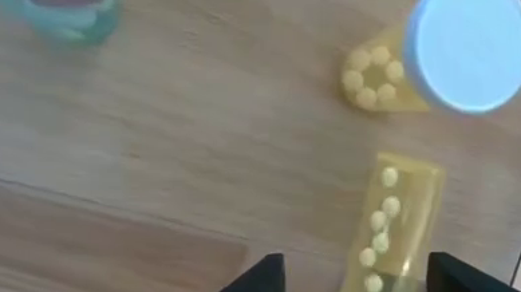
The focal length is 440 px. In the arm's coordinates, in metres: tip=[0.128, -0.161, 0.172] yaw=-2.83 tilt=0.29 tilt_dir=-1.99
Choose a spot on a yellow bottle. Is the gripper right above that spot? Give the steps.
Yellow bottle: pixel (391, 244)
Where the gripper would land: (329, 233)
Gap right in the picture ≈ 0.019 m
Gap up in the picture ≈ -0.002 m
Picture right, in the arm's axes = (cos(yaw), sin(yaw)) = (cos(-2.83), sin(-2.83)) = (-0.952, -0.307)
Picture up, in the arm's axes = (-sin(yaw), cos(yaw)) = (0.307, -0.952)
Move = gap right × picture right + gap up × picture up = 0.019 × (-0.952, -0.307) + (-0.002) × (0.307, -0.952) = (-0.019, -0.004) m
Goal = tip + move = (0.128, -0.161) + (-0.019, -0.004) = (0.109, -0.165) m
Length of the move = √((-0.019)² + (-0.004)²) = 0.019 m
Lined up (within 0.02 m)? 0.019 < 0.02, so yes
